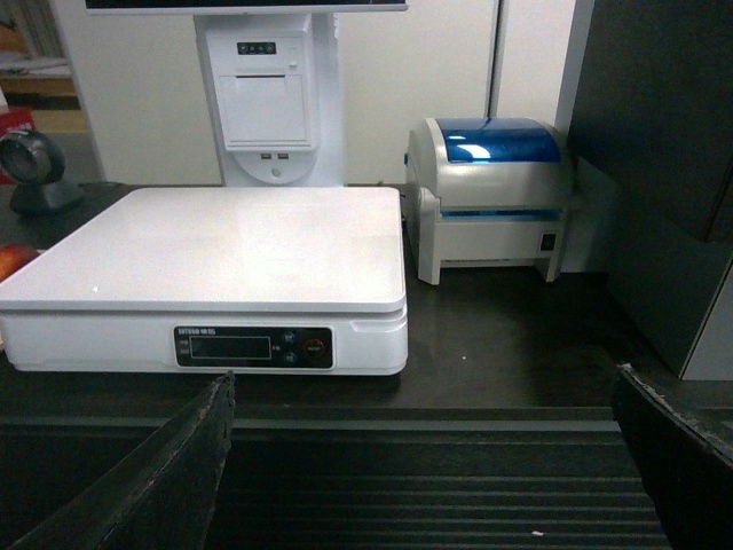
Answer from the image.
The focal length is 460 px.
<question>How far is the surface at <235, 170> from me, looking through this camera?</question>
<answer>~678 mm</answer>
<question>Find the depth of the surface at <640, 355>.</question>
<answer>~444 mm</answer>
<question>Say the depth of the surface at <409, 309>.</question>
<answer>~523 mm</answer>
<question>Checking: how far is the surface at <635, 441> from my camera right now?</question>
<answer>~90 mm</answer>
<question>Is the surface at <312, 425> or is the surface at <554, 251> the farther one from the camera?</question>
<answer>the surface at <554, 251></answer>
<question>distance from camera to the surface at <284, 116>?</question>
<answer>~602 mm</answer>
